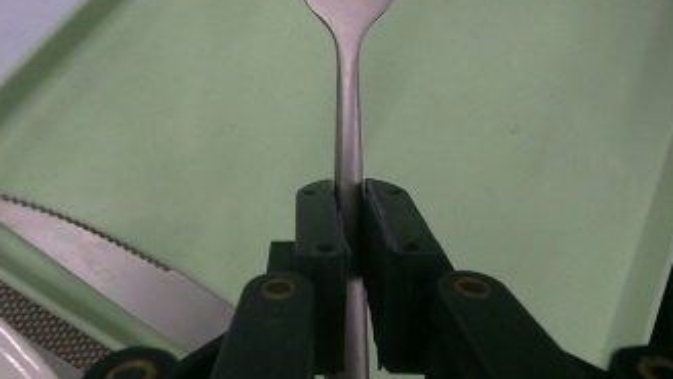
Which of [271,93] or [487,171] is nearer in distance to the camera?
[271,93]

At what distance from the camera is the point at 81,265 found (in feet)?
0.484

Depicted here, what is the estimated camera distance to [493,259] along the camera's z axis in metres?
0.198

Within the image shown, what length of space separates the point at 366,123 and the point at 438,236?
57 mm

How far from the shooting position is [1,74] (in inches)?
6.24

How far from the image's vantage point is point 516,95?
22.2 cm

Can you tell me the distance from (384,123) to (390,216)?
11.5 cm

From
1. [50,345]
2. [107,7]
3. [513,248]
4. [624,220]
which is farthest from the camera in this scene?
[624,220]

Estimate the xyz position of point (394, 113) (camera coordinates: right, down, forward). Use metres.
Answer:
(0.026, -0.034, 0.200)

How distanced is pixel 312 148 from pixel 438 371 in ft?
0.405

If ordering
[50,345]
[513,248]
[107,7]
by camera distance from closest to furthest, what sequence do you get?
1. [50,345]
2. [107,7]
3. [513,248]

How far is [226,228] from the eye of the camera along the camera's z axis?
16.7 centimetres

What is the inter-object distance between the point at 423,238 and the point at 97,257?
0.122 metres

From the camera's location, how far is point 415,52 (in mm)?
210

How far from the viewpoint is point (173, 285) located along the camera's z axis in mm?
155

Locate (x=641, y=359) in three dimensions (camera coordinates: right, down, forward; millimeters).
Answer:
(39, 22, 59)

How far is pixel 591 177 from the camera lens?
225mm

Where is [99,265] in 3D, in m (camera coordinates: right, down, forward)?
(-0.082, 0.026, 0.149)

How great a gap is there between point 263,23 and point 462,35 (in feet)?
0.321

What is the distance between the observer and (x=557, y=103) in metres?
0.228

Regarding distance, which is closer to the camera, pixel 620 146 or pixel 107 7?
pixel 107 7

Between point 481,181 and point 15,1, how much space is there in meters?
0.207

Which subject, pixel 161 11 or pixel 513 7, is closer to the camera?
pixel 161 11
